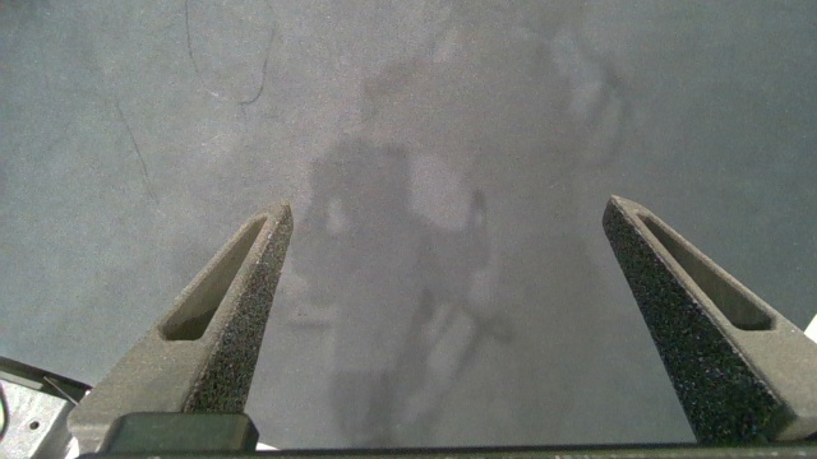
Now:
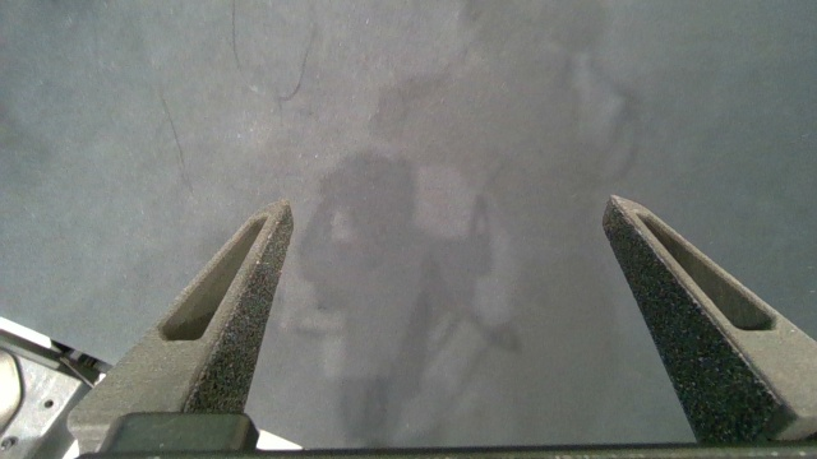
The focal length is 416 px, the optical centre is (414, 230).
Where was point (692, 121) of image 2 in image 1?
[671, 102]
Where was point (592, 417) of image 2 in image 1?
[585, 406]
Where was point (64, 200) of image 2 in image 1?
[25, 221]
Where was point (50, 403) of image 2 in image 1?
[36, 424]
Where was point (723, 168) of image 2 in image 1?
[705, 149]
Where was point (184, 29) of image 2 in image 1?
[136, 36]
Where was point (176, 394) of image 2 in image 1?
on the gripper
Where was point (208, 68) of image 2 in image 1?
[165, 75]
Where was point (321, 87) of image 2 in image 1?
[284, 88]
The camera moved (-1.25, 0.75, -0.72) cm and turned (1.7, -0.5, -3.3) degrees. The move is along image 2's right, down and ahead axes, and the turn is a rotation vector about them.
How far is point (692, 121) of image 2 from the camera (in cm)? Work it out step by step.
In image 1: (671, 102)
Lens distortion: small
With the camera's turn undone = (671, 102) rotated by (-1.7, 0.5, 3.3) degrees = (681, 130)
Disparity in x = 681 - 692 = -11 px
Pixels from centre = 681 - 414 = 267 px
Depth = (focal length · move right - pixels from centre · move ahead) / disparity = (416 · (-1.25) - 267 · (-0.72)) / (-11) = (-520 - (-192.24)) / (-11) = -327.76 / (-11) = 29.8 cm
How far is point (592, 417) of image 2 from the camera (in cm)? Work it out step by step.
In image 1: (585, 406)
Lens distortion: small
With the camera's turn undone = (585, 406) rotated by (-1.7, 0.5, 3.3) degrees = (581, 431)
Disparity in y = 431 - 417 = 14 px
Pixels from centre = 431 - 230 = 201 px
Depth = (focal length · move down - pixels from centre · move ahead) / disparity = (416 · 0.75 - 201 · (-0.72)) / 14 = (312 - (-144.72)) / 14 = 456.72 / 14 = 32.6 cm
